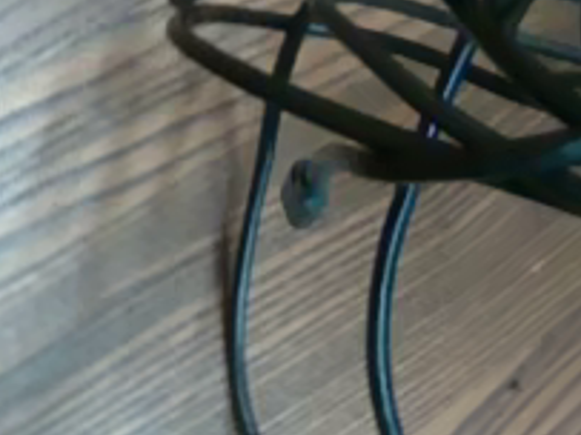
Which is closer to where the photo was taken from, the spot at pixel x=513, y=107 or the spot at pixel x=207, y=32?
Closer: the spot at pixel x=207, y=32
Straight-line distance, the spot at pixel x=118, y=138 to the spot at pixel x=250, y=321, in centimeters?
I'd say 7.0 cm.
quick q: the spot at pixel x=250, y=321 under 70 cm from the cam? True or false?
true
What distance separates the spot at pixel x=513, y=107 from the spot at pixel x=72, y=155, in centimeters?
Around 15.7 cm, point to point.
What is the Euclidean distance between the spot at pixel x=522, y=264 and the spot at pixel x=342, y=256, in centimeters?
About 7.0 cm, straight-line.
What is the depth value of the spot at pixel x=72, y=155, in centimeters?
I'd say 26.5 cm.
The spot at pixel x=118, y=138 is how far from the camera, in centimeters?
I'd estimate 27.2 cm.
